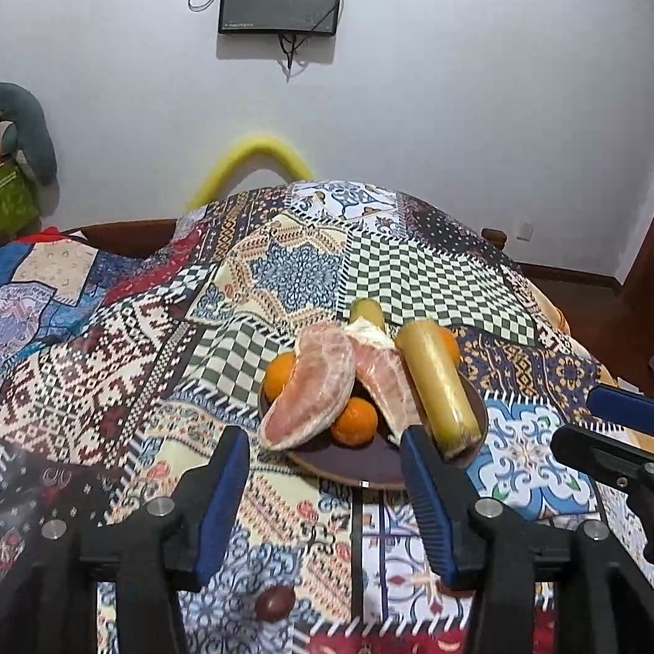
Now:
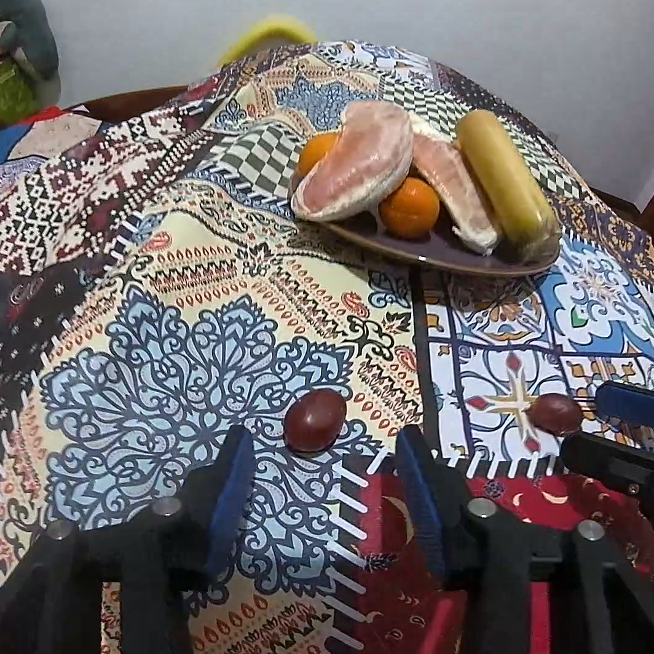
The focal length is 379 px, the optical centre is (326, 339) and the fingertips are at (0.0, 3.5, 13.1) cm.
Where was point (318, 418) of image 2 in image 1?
[276, 606]
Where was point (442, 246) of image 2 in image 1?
[382, 448]
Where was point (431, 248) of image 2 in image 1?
[373, 451]
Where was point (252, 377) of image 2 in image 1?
[234, 571]
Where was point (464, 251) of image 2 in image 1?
[398, 453]
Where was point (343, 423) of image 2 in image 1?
[295, 602]
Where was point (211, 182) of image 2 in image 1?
[195, 405]
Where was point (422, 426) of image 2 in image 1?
[350, 602]
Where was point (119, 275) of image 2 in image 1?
[135, 497]
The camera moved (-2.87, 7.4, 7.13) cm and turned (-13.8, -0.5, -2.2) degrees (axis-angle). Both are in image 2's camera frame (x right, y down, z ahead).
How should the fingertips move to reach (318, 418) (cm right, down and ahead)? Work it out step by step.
Match in image 1: (276, 606)
Lens distortion: too large to triangulate
Depth by eye ≈ 13.2 cm
Right of the camera = (x − centre x) × depth / focal length = (318 − 326) × 13.2 / 379 = -0.3 cm
Down from the camera = (y − centre y) × depth / focal length = (418 − 339) × 13.2 / 379 = 2.8 cm
Offset = (right, down, depth) − fingertips = (-0.3, 2.8, 13.2) − (0.0, 3.5, 13.1) = (-0.3, -0.7, 0.1) cm
Between the fingers? yes
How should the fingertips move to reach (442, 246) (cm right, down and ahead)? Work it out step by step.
Match in image 1: (382, 448)
Lens distortion: too large to triangulate
Depth by eye ≈ 22.2 cm
Right of the camera ≈ 7.1 cm
Down from the camera ≈ -5.7 cm
Offset = (right, down, depth) − fingertips = (7.1, -5.7, 22.2) − (0.0, 3.5, 13.1) = (7.1, -9.2, 9.1) cm
Between the fingers? no
